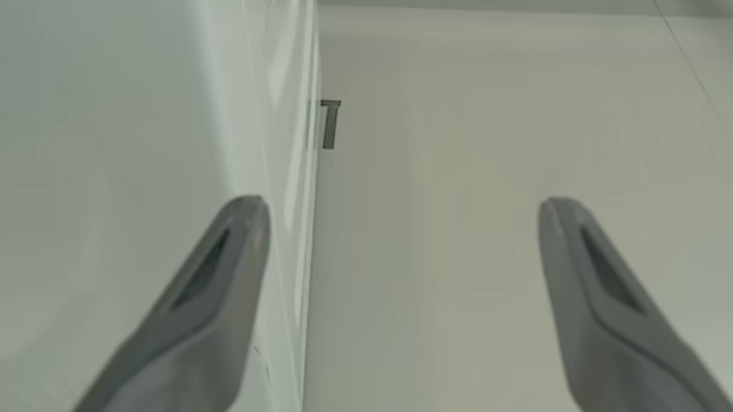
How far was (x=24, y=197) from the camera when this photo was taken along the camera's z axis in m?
0.231

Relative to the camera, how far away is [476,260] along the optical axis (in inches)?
23.42

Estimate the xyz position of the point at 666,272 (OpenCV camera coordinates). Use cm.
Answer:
(25.7, 5.6, 59.7)

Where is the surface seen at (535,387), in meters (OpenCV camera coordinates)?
(0.123, 0.131, 0.515)

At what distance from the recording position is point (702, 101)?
30.01 inches

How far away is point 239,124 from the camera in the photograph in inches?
9.14

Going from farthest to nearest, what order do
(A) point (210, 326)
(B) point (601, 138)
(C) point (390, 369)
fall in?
1. (B) point (601, 138)
2. (C) point (390, 369)
3. (A) point (210, 326)

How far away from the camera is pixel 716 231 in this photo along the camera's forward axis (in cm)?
63.0

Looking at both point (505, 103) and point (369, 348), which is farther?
point (505, 103)

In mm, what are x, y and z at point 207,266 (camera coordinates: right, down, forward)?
(-20, 7, 88)

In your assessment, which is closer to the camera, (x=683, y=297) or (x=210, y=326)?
(x=210, y=326)

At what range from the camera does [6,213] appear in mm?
236

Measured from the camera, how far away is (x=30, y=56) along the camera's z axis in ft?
0.622

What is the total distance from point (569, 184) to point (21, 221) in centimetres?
52.9

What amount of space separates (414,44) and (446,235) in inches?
11.97

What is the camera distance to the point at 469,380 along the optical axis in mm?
516

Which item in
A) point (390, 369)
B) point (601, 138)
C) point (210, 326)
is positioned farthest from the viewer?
point (601, 138)

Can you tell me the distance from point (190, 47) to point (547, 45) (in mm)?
710

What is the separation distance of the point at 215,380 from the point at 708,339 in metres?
0.558

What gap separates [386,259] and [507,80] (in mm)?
298

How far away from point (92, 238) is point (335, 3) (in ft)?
2.286

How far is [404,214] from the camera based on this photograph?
63.2 centimetres

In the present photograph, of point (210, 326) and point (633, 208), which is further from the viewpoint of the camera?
point (633, 208)
